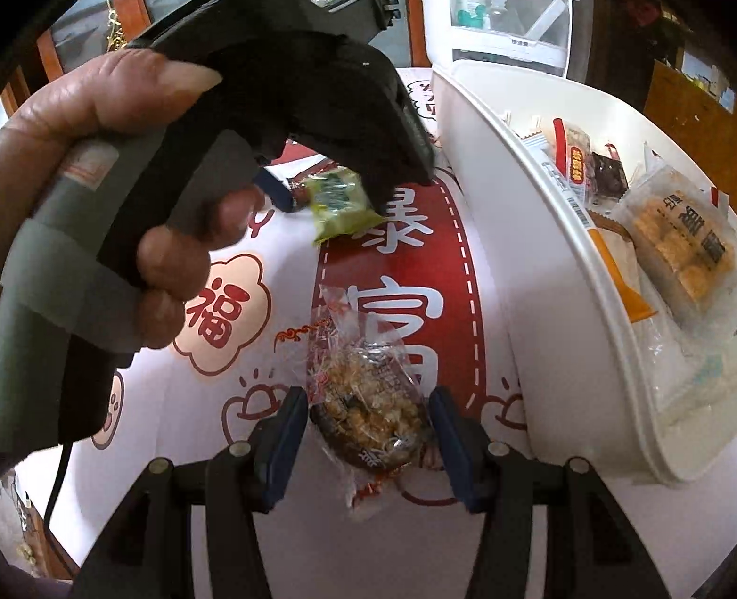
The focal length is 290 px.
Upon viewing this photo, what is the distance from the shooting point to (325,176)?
19.7cm

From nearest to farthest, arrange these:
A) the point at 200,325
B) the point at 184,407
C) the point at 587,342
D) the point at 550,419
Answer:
the point at 587,342 < the point at 550,419 < the point at 184,407 < the point at 200,325

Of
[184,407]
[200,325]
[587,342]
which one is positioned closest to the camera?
[587,342]

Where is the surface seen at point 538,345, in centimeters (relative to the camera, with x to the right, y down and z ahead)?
(6.8, 1.7, 10.0)

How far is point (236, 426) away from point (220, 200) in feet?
0.38

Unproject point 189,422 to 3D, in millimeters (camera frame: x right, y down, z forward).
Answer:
(-105, 70, 133)

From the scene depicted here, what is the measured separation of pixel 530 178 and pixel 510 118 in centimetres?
22.4

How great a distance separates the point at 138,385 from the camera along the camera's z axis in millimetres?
148

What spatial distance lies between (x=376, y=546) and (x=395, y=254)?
16.3cm

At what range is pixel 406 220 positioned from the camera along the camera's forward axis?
7.65 inches

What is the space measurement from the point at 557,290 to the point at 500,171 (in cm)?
6.4

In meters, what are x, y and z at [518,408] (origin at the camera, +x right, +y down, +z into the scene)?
(0.074, 0.052, 0.120)

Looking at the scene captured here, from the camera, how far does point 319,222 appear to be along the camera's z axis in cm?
18.0

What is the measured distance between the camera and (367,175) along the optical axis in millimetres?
132

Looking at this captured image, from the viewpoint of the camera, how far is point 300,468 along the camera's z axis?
117 millimetres

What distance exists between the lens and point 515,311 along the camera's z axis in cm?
12.6

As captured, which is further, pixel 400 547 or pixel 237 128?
pixel 400 547

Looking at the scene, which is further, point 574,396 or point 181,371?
point 181,371

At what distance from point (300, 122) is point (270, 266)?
0.13 m

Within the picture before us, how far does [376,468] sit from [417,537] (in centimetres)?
4.4

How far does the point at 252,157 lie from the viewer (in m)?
0.08

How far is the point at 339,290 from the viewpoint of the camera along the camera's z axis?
0.553 ft

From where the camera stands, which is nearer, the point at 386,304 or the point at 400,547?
the point at 400,547
